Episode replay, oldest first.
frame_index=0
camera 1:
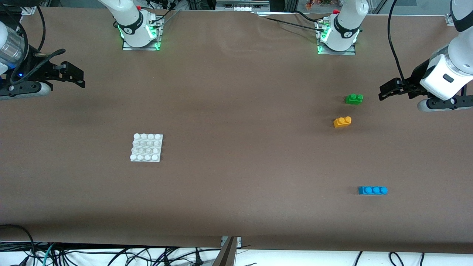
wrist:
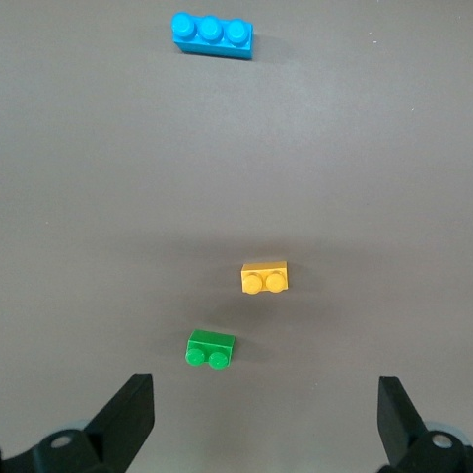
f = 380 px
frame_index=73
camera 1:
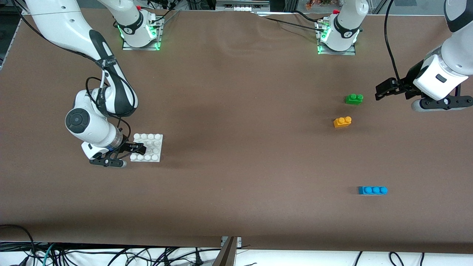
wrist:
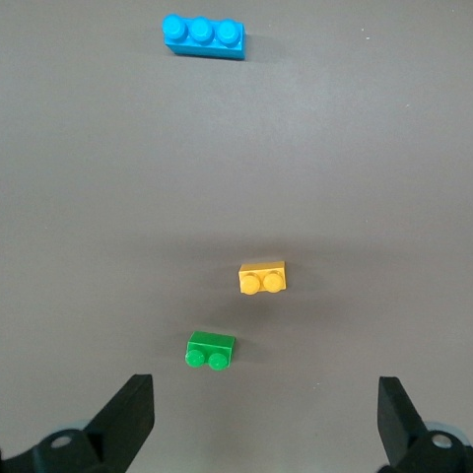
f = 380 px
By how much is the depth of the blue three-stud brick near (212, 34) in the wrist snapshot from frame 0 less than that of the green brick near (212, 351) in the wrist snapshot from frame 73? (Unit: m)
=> 0.086 meters.
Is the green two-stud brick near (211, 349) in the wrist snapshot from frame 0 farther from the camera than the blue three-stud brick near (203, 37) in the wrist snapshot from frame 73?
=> Yep.
